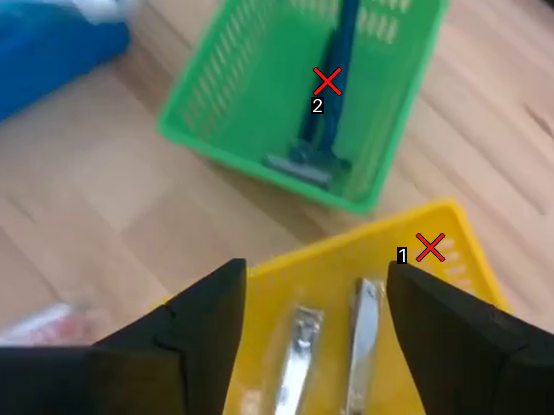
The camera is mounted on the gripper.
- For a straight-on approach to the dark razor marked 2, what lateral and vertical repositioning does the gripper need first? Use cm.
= right by 1.4; up by 4.8
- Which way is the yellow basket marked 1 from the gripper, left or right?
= right
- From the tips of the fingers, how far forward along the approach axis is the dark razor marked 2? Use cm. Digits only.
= 16.4
